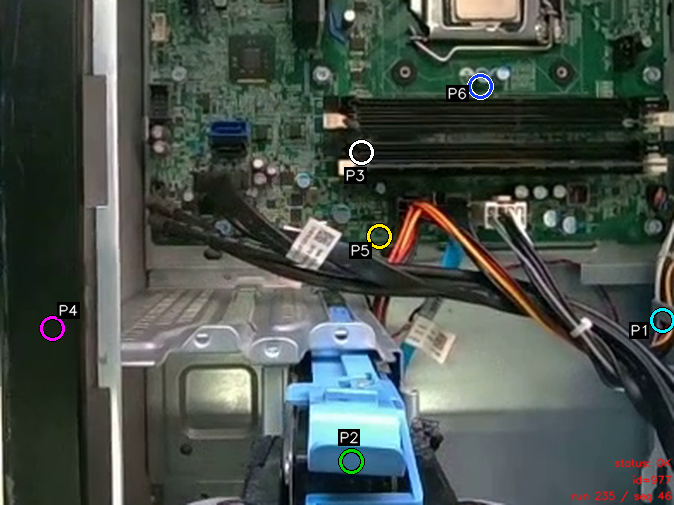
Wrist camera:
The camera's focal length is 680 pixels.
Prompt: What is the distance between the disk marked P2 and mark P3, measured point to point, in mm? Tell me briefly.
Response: Approximately 203 mm.

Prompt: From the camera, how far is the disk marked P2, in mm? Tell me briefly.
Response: Looks like 121 mm.

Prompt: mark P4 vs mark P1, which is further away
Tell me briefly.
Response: Mark P1 sits farther back.

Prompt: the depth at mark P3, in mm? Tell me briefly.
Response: It's 306 mm away.

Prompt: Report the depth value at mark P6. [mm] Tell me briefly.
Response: 318 mm.

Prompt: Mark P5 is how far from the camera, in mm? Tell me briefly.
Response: I'd estimate 319 mm.

